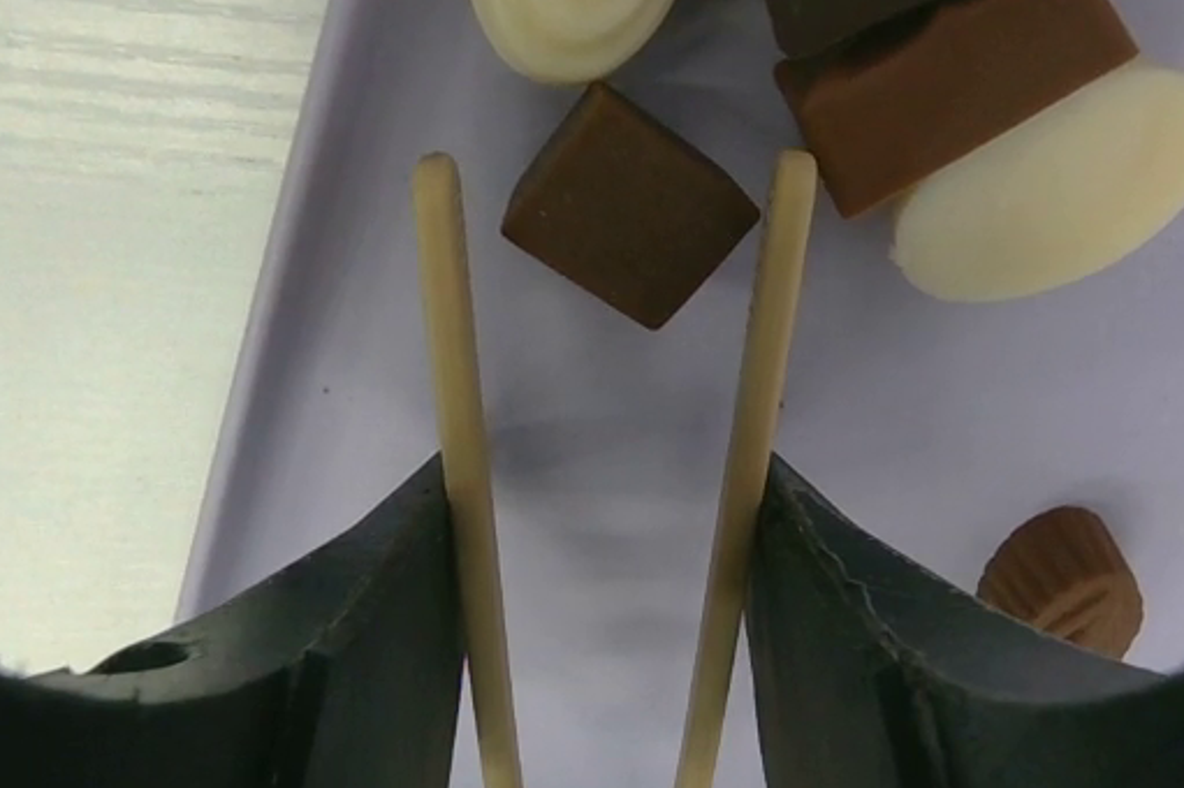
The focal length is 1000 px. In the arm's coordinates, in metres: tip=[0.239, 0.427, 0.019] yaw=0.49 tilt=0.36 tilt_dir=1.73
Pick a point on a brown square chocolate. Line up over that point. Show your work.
Brown square chocolate: pixel (631, 205)
Where the gripper would land: (600, 439)
Gap right in the image ≈ 0.003 m
Gap up in the image ≈ 0.046 m
Image right, in the arm's axes = (cos(yaw), sin(yaw)) = (cos(0.49), sin(0.49)) = (0.882, 0.471)
Image up, in the arm's axes = (-sin(yaw), cos(yaw)) = (-0.471, 0.882)
Move = gap right × image right + gap up × image up = 0.003 × (0.882, 0.471) + 0.046 × (-0.471, 0.882) = (-0.019, 0.042) m
Goal = tip + move = (0.239, 0.427) + (-0.019, 0.042) = (0.220, 0.469) m
Distance to move = √((-0.019)² + 0.042²) = 0.046 m
Lined up before moving (within 0.02 m)? 0.046 ≥ 0.02, so no
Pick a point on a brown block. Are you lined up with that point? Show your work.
Brown block: pixel (955, 73)
Where the gripper would land: (600, 439)
Gap right in the image ≈ 0.037 m
Gap up in the image ≈ 0.062 m
Image right, in the arm's axes = (cos(yaw), sin(yaw)) = (cos(0.49), sin(0.49)) = (0.882, 0.471)
Image up, in the arm's axes = (-sin(yaw), cos(yaw)) = (-0.471, 0.882)
Move = gap right × image right + gap up × image up = 0.037 × (0.882, 0.471) + 0.062 × (-0.471, 0.882) = (0.003, 0.072) m
Goal = tip + move = (0.239, 0.427) + (0.003, 0.072) = (0.242, 0.499) m
Distance to move = √(0.003² + 0.072²) = 0.072 m
Lined up (within 0.02 m)? 0.072 ≥ 0.02, so no
